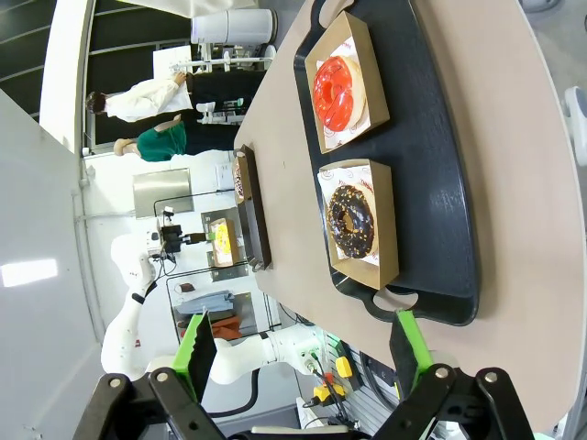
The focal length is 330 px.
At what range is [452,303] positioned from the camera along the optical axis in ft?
0.93

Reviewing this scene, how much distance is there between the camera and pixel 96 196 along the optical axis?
3791 millimetres

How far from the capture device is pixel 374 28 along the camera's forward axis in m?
0.32

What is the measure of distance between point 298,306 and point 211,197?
3687mm

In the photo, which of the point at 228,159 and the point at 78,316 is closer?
the point at 78,316

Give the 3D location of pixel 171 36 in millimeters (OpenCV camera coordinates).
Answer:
(-1697, -2558, 3725)

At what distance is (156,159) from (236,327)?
2.51m

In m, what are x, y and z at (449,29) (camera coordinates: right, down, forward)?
(0.131, -0.171, 0.232)

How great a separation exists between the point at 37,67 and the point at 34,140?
165.9 cm

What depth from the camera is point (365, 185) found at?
351 mm

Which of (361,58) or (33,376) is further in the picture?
(33,376)

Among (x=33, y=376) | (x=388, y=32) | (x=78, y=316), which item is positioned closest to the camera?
(x=388, y=32)

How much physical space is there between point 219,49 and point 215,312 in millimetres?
3203

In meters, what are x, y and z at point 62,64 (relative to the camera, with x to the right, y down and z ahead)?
(-2.999, -2.077, 3.127)

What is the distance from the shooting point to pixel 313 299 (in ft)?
2.21

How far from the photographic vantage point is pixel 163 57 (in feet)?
9.54

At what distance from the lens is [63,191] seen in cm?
312.4

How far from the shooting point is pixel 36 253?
7.674 feet

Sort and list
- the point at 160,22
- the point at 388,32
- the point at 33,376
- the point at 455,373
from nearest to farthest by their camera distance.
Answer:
the point at 455,373
the point at 388,32
the point at 33,376
the point at 160,22

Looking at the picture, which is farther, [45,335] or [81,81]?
[81,81]

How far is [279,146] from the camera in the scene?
71.6cm

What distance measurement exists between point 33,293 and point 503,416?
3163 mm

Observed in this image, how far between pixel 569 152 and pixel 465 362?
0.721ft
